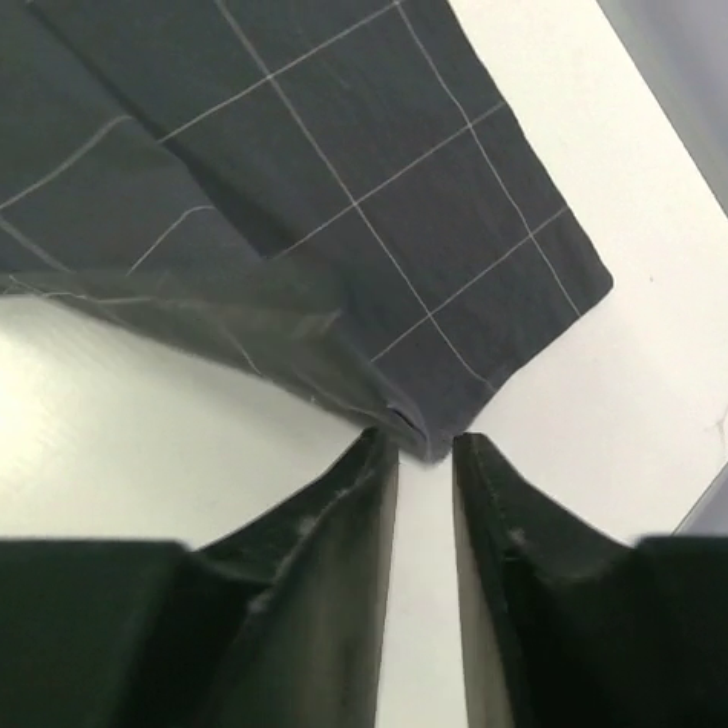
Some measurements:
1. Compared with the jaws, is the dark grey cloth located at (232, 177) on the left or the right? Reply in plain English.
The dark grey cloth located at (232, 177) lies to the gripper's left.
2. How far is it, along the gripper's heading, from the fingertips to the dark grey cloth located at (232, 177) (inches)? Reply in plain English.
Along the gripper's pointing direction, the dark grey cloth located at (232, 177) lies ahead of the fingertips by 9.1 inches.
